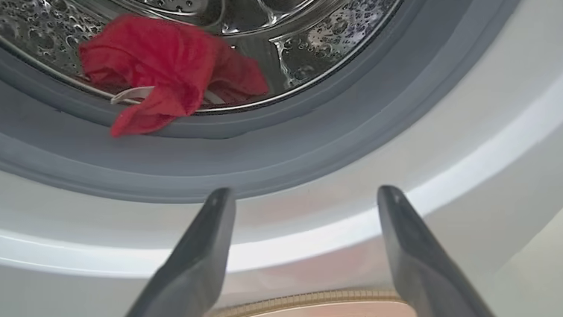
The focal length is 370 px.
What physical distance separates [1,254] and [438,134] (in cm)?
29.2

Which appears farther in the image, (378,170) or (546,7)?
(378,170)

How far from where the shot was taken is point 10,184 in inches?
8.25

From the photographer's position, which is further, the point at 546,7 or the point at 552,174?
the point at 552,174

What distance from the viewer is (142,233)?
10.21 inches

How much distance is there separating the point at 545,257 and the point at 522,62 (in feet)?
1.929

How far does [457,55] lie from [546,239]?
24.94 inches

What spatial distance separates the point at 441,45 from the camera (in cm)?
17.6

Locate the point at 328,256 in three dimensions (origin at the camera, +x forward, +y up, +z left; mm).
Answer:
(303, -83, -40)

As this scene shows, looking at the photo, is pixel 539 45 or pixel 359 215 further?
pixel 359 215

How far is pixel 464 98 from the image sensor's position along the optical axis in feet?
0.639

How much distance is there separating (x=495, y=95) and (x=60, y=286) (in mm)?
334

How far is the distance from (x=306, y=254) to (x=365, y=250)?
0.050 meters

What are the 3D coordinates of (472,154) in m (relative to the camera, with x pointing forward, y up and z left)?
(0.230, 0.003, -0.125)

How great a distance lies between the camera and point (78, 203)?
0.230 meters

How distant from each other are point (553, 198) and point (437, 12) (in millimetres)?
188

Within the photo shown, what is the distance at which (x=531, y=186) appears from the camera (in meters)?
0.246

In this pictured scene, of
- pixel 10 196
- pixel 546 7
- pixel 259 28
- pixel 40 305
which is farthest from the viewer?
pixel 259 28

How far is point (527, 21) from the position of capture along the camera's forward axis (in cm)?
16.0

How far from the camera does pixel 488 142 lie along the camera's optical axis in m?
0.222

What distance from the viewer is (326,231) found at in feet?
0.903

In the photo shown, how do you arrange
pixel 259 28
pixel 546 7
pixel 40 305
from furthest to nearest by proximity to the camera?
pixel 259 28, pixel 40 305, pixel 546 7

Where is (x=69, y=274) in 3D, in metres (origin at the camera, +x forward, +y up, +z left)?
(0.268, -0.084, 0.153)
